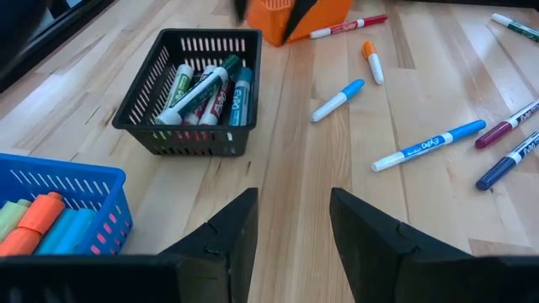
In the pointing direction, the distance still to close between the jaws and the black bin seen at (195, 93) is 166 mm.
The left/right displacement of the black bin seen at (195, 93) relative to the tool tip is 82 mm to the left.
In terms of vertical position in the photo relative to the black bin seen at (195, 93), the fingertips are further down.
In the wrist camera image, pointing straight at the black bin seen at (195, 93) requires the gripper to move up.
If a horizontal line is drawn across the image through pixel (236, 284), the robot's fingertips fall above it.
